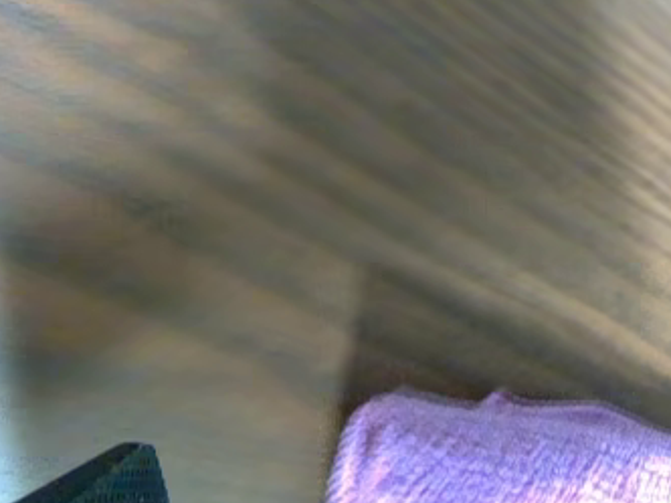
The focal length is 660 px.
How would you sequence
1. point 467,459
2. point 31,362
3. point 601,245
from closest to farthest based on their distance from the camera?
point 31,362 < point 467,459 < point 601,245

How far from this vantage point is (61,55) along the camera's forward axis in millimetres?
129

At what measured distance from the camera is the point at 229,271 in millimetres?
141

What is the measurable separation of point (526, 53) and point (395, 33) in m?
0.04

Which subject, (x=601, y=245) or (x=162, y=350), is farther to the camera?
(x=601, y=245)

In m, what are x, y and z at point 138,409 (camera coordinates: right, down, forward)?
(-0.037, 0.031, 0.137)

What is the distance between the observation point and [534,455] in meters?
0.15

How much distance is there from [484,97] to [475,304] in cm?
5.2

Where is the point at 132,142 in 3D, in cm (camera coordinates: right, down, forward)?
(-3.8, -2.1, 13.4)

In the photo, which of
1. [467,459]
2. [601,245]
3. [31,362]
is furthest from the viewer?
[601,245]

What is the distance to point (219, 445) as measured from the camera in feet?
0.47

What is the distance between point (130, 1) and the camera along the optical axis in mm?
132

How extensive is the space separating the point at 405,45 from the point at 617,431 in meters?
0.11

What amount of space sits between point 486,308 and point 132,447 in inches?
3.69

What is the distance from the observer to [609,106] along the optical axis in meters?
0.17

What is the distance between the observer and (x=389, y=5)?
15.0 centimetres

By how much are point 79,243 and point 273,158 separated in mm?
40

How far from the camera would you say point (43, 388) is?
0.13m

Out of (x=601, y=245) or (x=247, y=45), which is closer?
(x=247, y=45)

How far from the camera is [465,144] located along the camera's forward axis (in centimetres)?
15.8

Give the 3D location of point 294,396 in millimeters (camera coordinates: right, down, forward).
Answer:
(-8, 32, 147)

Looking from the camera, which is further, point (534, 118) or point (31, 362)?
point (534, 118)
